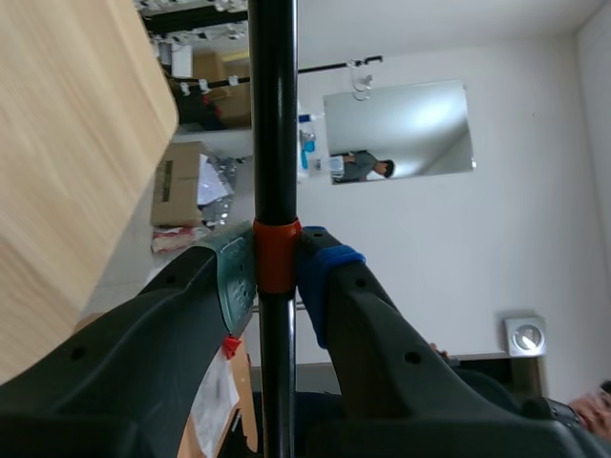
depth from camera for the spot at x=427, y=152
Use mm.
around 2463 millimetres

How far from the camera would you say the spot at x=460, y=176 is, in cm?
around 242.8 centimetres

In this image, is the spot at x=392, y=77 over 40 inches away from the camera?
yep

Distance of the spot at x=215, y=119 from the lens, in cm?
around 240.5 centimetres

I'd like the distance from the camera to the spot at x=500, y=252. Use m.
around 2.393 metres

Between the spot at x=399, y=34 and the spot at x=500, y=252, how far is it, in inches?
around 58.9 inches

